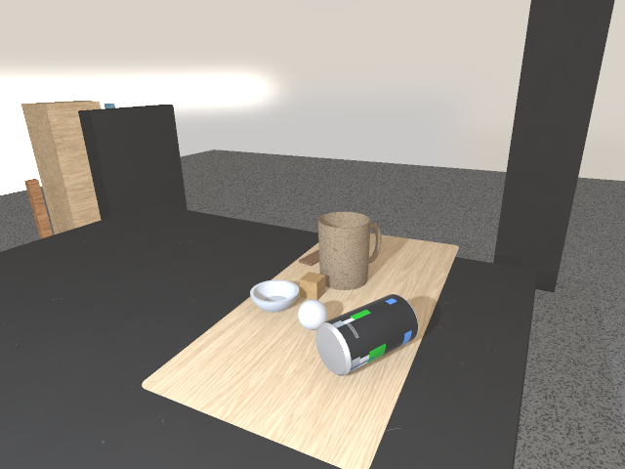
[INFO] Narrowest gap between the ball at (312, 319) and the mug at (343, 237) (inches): 3.9 in
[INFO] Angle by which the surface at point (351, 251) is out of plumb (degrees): 1°
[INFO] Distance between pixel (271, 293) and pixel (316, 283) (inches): 3.1 in
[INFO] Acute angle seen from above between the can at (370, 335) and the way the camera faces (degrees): 55°
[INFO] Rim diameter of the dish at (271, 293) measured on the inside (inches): 2.6 in
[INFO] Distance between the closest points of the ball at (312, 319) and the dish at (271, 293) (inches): 1.2 in
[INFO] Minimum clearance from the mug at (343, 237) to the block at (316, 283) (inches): 0.6 in
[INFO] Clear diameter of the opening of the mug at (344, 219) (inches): 3.4 in
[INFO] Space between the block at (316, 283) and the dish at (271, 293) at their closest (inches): 0.3 in
